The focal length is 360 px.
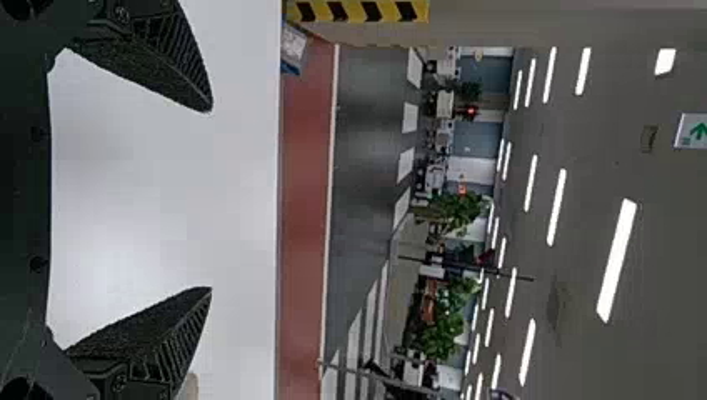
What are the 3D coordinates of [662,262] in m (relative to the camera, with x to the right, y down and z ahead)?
(2.452, 0.509, 2.836)

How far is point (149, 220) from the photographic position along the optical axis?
299mm

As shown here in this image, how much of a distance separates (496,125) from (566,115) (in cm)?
664.0

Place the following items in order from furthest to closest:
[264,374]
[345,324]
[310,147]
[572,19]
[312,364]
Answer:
[345,324], [312,364], [310,147], [572,19], [264,374]

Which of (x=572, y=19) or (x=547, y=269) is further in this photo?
(x=547, y=269)

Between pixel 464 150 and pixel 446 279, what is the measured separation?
14.954 ft

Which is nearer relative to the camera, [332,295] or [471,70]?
[332,295]

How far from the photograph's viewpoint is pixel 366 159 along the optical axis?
4.402 metres

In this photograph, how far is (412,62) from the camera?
6.731 m

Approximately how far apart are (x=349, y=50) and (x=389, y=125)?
212.4cm

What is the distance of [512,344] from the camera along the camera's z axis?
7467 millimetres

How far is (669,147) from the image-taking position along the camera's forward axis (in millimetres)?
2944

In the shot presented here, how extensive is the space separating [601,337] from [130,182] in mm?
4625

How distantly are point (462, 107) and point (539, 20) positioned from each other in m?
11.304

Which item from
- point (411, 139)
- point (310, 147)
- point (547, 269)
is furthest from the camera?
point (411, 139)

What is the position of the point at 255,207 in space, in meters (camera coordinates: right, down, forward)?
(-0.122, 0.011, 0.451)

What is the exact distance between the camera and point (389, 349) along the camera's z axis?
26.496 ft

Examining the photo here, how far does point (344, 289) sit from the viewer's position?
421.8 centimetres

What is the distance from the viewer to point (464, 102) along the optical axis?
40.816 ft

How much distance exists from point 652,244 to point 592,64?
325.1 cm

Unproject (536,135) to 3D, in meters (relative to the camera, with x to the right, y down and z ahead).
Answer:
(4.119, -1.416, 8.118)

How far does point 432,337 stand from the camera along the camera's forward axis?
9768 millimetres

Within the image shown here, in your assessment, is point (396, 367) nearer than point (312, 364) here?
No
